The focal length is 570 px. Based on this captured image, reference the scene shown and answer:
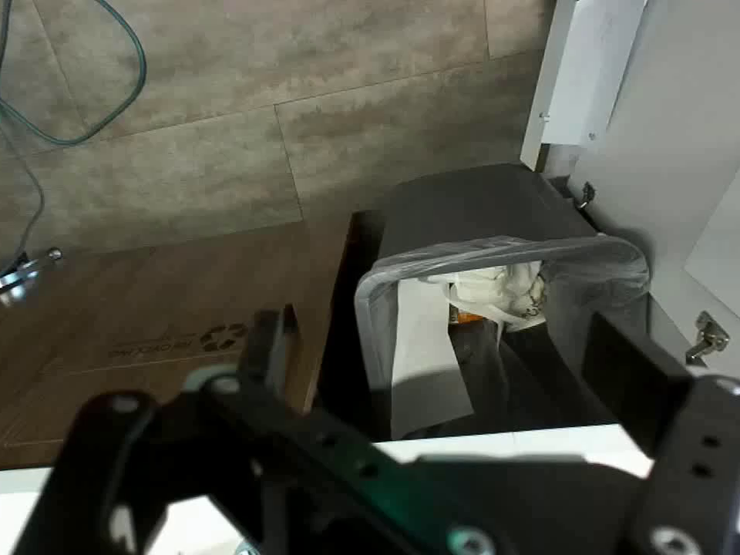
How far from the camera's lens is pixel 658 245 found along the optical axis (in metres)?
0.774

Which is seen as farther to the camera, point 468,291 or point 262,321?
point 468,291

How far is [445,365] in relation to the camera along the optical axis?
1000 mm

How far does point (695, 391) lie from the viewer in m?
0.121

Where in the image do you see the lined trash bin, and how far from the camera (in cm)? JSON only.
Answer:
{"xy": [371, 308], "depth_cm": 82.1}

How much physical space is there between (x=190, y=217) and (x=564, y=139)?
0.854 meters

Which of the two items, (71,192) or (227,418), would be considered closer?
(227,418)

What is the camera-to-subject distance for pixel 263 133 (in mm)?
1255

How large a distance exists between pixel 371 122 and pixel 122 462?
3.949ft

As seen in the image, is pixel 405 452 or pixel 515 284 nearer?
pixel 405 452

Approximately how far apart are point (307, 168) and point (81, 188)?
0.566 m

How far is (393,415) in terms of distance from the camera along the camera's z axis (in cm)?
91.8

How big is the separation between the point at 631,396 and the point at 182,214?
1336mm

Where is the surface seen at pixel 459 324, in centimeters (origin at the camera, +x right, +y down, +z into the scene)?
(16.5, 8.9, 107.5)

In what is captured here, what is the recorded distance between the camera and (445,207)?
3.445ft

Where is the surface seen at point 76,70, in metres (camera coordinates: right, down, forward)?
(-0.647, -0.457, 1.203)

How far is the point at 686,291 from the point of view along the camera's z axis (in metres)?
0.694

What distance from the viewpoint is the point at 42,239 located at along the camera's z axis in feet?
4.623
